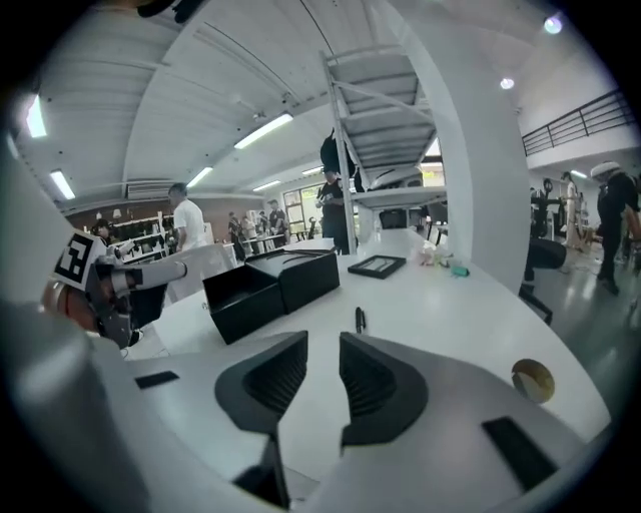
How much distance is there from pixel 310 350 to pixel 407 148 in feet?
4.919

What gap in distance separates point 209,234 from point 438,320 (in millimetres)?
5538

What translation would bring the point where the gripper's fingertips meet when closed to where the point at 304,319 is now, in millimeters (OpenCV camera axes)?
(-24, 52, 141)

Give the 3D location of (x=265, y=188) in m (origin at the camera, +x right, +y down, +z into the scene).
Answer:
(-2.170, -2.619, 5.218)

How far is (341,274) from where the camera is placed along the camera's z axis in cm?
43.4

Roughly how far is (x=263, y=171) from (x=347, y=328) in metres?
5.506

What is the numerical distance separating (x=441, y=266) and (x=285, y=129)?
11.836ft

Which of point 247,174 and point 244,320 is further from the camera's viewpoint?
point 247,174

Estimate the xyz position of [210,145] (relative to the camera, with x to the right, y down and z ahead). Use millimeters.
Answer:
(-2327, -2326, 2260)

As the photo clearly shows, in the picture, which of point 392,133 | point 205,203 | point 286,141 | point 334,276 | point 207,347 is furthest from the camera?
point 205,203

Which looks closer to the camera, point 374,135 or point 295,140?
point 374,135

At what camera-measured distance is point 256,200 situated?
5.257m

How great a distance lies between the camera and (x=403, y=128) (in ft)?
2.310

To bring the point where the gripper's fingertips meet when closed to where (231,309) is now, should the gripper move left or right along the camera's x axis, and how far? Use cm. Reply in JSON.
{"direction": "left", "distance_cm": 12.6}

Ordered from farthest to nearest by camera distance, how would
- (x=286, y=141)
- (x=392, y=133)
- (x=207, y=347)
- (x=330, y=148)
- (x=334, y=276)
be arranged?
(x=286, y=141) → (x=392, y=133) → (x=330, y=148) → (x=334, y=276) → (x=207, y=347)

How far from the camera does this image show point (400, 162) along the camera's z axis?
1.343m

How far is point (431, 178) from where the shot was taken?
4.319 metres

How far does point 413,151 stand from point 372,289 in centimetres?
140.9

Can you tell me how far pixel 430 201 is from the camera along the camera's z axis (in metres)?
1.058

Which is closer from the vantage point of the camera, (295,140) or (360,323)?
(360,323)

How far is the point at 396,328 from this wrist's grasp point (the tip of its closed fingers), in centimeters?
14.9

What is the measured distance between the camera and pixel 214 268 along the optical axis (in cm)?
86.8

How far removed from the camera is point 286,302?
0.259 m

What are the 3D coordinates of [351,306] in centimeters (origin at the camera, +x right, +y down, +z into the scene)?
(5.1, 8.9, 26.9)

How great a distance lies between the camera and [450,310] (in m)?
0.197

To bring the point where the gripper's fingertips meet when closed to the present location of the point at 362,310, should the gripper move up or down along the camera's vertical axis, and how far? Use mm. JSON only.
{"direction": "down", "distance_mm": 37}

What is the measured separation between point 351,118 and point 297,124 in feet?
8.993
